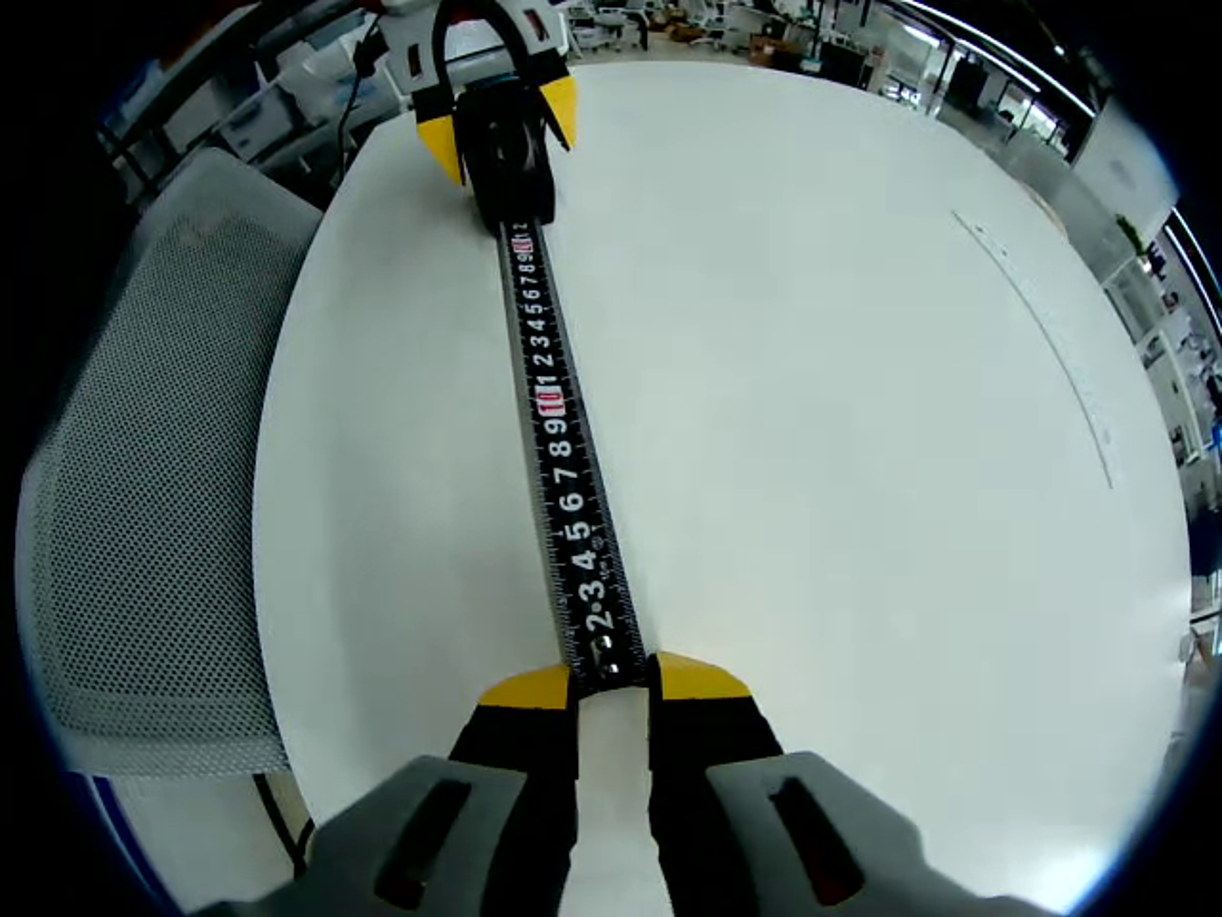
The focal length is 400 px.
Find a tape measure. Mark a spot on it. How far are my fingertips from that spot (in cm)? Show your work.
Where the fingertips would meet: at (629, 656), depth ≈ 12.5 cm
Tape measure: at (587, 583), depth ≈ 12.1 cm
Forward = object depth - fingertip depth = 12.1 - 12.5 = -0.4 cm
Right of the fingertips ≈ -1.3 cm
Down from the fingertips ≈ -2.7 cm
Total distance = √(forward² + right² + down²) = √((-0.4)² + (-1.3)² + (-2.7)²) = 3.0 cm
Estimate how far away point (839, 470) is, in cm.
14.5
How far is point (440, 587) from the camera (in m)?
0.135
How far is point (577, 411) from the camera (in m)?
0.147
